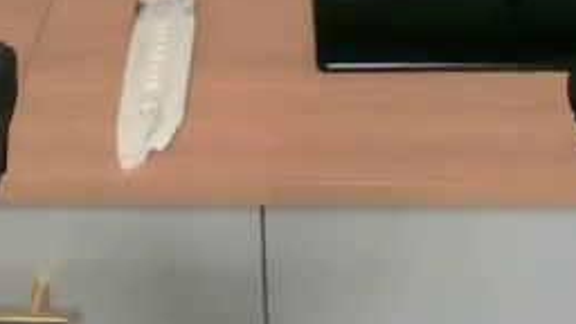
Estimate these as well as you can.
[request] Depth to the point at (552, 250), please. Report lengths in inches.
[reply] 15.9 inches
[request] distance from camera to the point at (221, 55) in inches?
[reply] 17.6 inches
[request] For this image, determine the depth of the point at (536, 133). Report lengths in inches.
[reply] 15.9 inches
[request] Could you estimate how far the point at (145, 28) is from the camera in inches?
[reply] 17.6 inches
